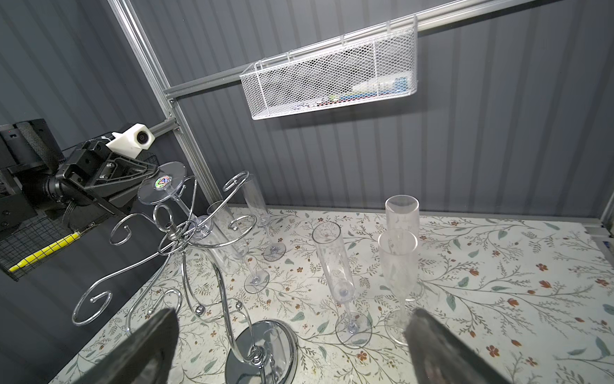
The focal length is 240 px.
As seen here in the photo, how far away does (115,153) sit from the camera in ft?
1.108

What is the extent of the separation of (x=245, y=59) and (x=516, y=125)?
689mm

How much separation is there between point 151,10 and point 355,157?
757mm

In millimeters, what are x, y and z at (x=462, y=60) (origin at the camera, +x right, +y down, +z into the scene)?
(322, -258, 506)

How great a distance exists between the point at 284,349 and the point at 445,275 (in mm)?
372

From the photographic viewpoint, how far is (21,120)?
1.692ft

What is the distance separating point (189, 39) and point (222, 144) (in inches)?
12.96

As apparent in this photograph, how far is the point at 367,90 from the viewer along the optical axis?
1.661 ft

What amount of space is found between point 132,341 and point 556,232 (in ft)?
2.532

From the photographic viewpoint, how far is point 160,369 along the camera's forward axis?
77 mm

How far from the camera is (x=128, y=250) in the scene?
74.2 cm

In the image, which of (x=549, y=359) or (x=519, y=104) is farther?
(x=519, y=104)

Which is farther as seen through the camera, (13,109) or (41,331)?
(41,331)

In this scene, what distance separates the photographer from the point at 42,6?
546 mm

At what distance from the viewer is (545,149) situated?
21.48 inches

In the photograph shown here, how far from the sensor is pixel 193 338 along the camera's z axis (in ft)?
1.791

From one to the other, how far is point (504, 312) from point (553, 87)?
0.413m

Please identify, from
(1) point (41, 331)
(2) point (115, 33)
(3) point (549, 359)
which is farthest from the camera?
(2) point (115, 33)

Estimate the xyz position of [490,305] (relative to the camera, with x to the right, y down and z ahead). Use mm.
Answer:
(341, 197, 466)

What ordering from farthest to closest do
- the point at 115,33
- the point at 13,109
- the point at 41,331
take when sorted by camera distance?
the point at 115,33, the point at 41,331, the point at 13,109

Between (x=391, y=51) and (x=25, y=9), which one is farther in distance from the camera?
(x=25, y=9)

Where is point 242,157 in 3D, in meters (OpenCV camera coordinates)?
(-0.252, -0.125, 0.884)

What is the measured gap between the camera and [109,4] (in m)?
0.677
